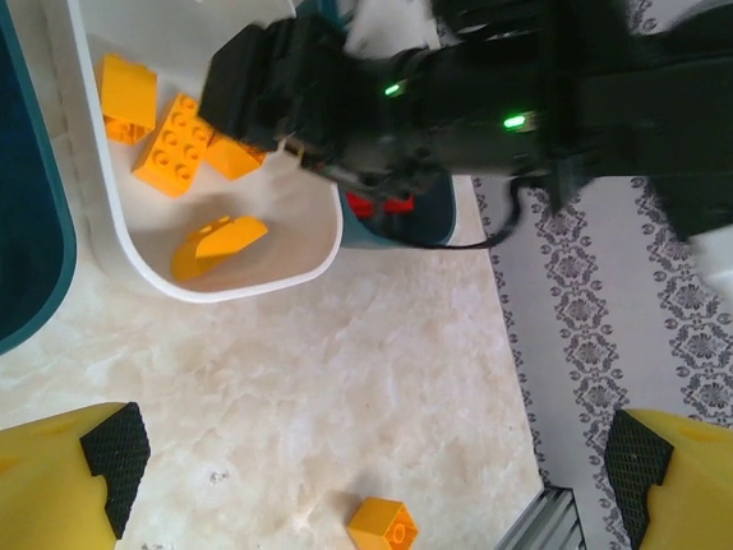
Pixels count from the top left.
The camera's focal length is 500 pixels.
Operator check: the orange lego located at (x=127, y=84) left or right of TCP? Answer: left
What's the camera depth reading for the orange lego located at (x=127, y=84)? Answer: 29.6 cm
